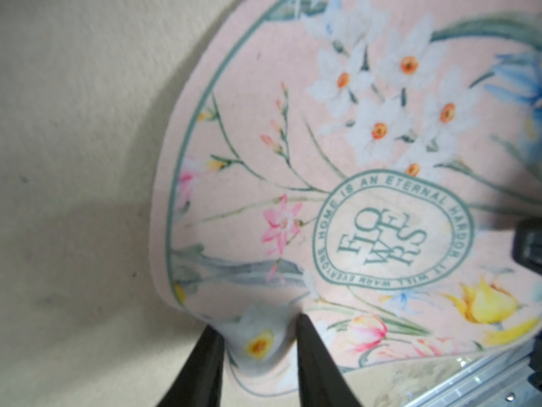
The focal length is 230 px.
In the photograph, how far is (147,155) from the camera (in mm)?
62

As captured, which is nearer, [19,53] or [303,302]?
[19,53]

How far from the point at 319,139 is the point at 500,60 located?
5.8 centimetres

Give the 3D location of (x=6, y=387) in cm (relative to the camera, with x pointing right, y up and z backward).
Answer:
(-9.0, -5.9, -7.8)

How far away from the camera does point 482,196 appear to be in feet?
0.284

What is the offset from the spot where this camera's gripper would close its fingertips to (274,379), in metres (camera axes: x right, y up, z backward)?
(0.002, -0.027, -0.010)

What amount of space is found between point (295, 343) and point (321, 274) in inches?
1.27

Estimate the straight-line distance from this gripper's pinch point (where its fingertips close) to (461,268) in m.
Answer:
0.086

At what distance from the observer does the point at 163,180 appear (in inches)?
2.50

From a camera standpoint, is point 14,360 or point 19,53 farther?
point 14,360

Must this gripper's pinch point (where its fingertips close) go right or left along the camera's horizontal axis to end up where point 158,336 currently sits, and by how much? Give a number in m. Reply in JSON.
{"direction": "left", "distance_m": 0.042}

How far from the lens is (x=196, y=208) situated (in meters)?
0.068

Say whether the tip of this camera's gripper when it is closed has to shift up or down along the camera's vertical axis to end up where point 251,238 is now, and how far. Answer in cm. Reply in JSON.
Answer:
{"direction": "up", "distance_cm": 3.8}

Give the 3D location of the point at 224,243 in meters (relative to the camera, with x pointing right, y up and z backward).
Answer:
(-0.015, -0.012, -0.074)

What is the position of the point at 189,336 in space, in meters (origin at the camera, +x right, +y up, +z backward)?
(-0.032, -0.049, -0.090)

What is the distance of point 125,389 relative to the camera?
92mm

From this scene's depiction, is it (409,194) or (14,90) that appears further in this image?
(409,194)

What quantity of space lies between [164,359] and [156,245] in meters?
0.051

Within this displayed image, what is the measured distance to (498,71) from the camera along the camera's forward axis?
6.8 centimetres

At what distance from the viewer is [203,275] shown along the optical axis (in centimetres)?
7.7

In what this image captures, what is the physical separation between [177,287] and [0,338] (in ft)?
0.179

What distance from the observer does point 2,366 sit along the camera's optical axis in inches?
2.92

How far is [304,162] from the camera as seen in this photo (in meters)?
0.070

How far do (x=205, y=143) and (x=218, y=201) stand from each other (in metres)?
0.016
